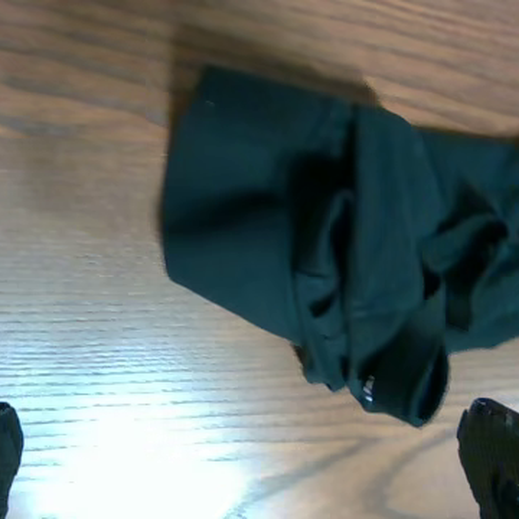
<question>how far left or right do the fingers have to go to be in line with the shirt @ (382, 245)
No need to be exact. Say it as you would aloud.</question>
<answer>right by seven centimetres</answer>
<question>How far ahead along the tool axis is the shirt @ (382, 245) from the TCP? No need to be exact. Say it as you would aloud.</question>
<answer>thirteen centimetres</answer>
